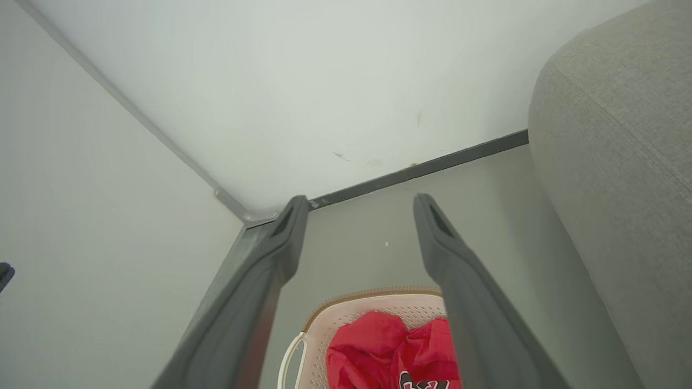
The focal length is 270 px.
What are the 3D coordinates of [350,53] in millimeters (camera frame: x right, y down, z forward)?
(10, -316, 607)

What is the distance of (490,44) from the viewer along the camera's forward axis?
553 mm

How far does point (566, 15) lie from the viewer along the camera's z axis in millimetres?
496

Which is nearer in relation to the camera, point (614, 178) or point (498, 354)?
point (498, 354)

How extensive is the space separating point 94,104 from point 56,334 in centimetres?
57.2

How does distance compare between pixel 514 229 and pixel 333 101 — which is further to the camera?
pixel 333 101

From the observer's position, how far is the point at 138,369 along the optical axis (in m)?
0.620

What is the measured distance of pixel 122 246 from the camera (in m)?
0.671

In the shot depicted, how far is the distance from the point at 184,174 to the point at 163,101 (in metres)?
0.229

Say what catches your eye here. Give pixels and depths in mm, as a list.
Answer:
- basket (346,310): 488 mm

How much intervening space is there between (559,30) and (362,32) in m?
0.396

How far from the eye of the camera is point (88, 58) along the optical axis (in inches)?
27.41

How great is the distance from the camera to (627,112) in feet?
0.764

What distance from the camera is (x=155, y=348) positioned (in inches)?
26.16

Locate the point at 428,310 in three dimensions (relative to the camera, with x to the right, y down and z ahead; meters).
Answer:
(0.137, 0.195, 0.440)

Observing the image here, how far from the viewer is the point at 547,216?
1.789 feet

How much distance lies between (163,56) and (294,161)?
0.435 meters
